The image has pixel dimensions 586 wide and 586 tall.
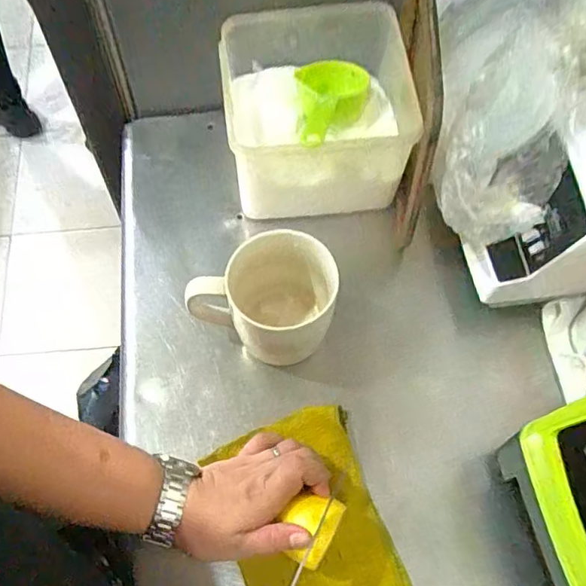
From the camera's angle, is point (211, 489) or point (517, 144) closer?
point (211, 489)

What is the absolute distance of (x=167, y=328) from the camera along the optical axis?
0.511m

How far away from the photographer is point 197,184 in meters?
0.617

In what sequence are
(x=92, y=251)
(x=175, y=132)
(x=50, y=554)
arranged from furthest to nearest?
(x=92, y=251) → (x=175, y=132) → (x=50, y=554)

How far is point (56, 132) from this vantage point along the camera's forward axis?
7.495 ft

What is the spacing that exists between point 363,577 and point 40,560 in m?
0.251

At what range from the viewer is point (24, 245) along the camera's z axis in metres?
1.863

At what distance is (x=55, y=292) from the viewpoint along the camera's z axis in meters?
1.943

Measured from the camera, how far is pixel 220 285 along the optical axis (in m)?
0.442

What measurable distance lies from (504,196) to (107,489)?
36.2 centimetres

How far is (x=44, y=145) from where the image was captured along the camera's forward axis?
208.5 centimetres

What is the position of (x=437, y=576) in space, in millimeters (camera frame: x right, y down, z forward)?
(121, 237, 406)

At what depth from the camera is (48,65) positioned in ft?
8.201

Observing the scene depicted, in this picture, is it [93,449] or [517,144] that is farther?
[517,144]

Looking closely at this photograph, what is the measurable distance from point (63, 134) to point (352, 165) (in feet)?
6.790

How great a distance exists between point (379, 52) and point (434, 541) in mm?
511

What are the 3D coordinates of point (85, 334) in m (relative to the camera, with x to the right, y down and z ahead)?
(-0.821, 0.168, 1.995)

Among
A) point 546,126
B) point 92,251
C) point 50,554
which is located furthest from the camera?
point 92,251

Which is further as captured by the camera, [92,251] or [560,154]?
[92,251]

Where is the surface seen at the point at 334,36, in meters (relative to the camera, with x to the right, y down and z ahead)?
(0.039, -0.258, 0.614)

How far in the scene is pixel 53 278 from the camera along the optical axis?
192.4cm

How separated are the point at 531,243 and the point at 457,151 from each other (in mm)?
127

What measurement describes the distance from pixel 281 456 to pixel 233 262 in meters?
0.168
